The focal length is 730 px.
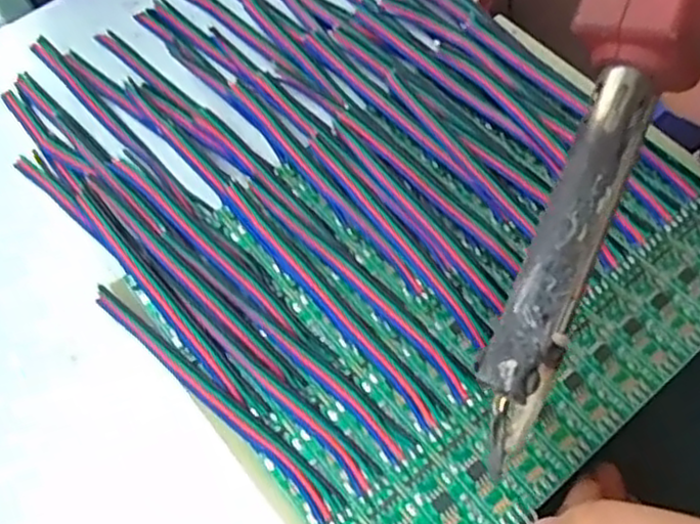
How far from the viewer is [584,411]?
0.642ft

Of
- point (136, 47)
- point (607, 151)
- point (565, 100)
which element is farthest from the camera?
point (136, 47)

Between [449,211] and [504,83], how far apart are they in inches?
2.14

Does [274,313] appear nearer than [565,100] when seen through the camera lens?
Yes

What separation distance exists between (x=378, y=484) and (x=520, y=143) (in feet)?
0.39

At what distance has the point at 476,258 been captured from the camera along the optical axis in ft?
0.72

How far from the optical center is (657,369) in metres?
0.20

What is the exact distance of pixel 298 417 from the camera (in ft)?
0.67

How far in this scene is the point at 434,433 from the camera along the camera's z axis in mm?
197

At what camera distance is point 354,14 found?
265 mm

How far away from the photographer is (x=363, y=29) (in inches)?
10.33

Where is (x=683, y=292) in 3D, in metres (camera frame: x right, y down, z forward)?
(0.097, 0.009, 0.208)

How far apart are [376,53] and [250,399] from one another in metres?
0.13

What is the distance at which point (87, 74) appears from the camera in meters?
0.27

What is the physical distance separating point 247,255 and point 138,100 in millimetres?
75

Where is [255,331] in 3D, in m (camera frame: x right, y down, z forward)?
(-0.027, 0.020, 0.217)

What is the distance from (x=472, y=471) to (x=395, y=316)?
49 millimetres

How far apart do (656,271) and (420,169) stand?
0.261 feet

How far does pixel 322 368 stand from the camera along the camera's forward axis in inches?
8.25

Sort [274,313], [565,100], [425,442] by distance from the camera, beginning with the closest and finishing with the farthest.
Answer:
[425,442] → [274,313] → [565,100]

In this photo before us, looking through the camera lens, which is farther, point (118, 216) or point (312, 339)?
point (118, 216)

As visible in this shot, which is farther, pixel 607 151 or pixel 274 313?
pixel 274 313

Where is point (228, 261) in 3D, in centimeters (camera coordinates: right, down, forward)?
(-3.7, 0.0, 22.8)
